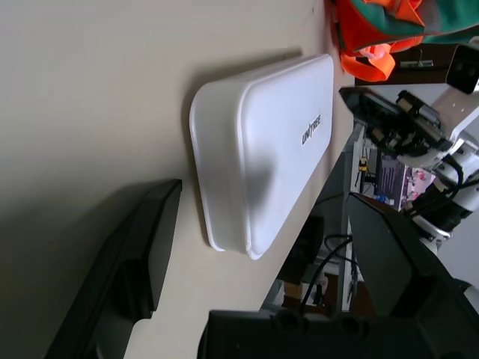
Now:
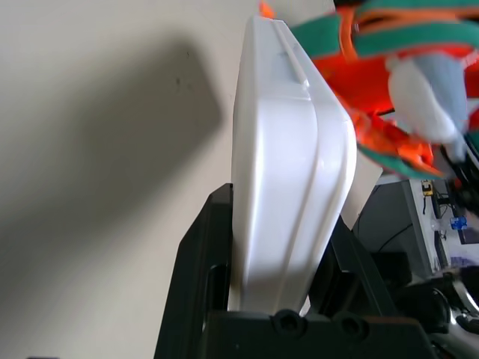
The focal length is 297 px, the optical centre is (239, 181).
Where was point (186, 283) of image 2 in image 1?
on the gripper
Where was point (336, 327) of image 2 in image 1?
on the gripper
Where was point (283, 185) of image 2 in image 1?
moved
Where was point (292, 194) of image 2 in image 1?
moved
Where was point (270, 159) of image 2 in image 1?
moved
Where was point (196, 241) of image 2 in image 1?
on the gripper
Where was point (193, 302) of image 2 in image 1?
on the gripper
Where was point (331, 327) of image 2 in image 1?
on the gripper
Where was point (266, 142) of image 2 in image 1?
moved
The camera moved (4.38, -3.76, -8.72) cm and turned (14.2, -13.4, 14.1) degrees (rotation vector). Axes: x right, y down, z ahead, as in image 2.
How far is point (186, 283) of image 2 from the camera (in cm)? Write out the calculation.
Match in image 1: it moves with the camera, so can't triangulate
Depth: about 7.6 cm
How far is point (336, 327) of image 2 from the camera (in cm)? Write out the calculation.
Match in image 1: it moves with the camera, so can't triangulate
Depth: about 6.1 cm
